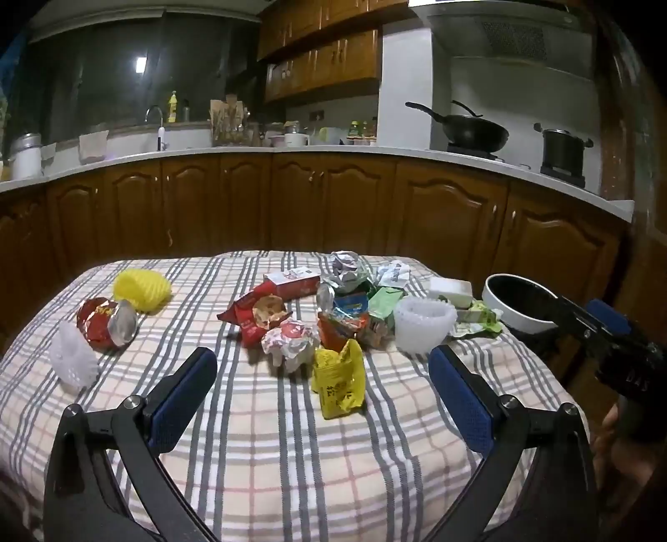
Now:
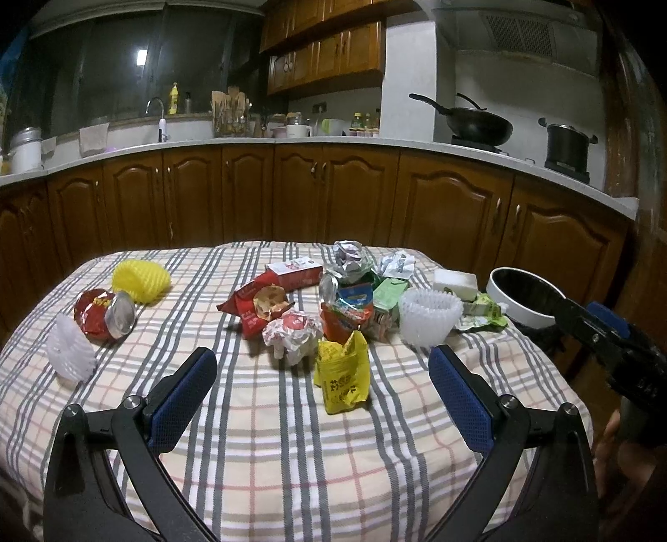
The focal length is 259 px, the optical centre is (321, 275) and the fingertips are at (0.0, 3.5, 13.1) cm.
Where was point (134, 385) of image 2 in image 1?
[137, 391]
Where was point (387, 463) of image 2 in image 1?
[382, 465]
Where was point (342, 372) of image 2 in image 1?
[338, 378]
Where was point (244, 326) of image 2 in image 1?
[243, 334]
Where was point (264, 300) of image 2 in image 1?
[263, 309]
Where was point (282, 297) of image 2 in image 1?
[280, 306]
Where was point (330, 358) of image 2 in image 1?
[326, 365]
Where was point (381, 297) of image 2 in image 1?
[376, 306]
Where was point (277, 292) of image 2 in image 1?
[275, 301]
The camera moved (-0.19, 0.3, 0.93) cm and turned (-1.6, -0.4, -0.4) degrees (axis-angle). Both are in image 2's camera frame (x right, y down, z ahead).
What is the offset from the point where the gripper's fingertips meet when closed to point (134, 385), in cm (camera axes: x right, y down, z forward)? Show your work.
In image 1: (137, 391)
Lens distortion: too large to triangulate
Estimated depth ≈ 18.9 cm
Right of the camera ≈ -18.6 cm
Down from the camera ≈ 11.0 cm
Offset = (right, down, depth) - fingertips = (-18.6, 11.0, 18.9) - (0.0, 3.5, 13.1) = (-18.6, 7.5, 5.8) cm
Is that point where the fingertips would close? no
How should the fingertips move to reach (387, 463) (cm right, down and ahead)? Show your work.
In image 1: (382, 465)
Lens distortion: too large to triangulate
Estimated depth ≈ 15.5 cm
Right of the camera ≈ 5.1 cm
Down from the camera ≈ 14.5 cm
Offset = (right, down, depth) - fingertips = (5.1, 14.5, 15.5) - (0.0, 3.5, 13.1) = (5.1, 11.0, 2.4) cm
Is that point where the fingertips would close? no
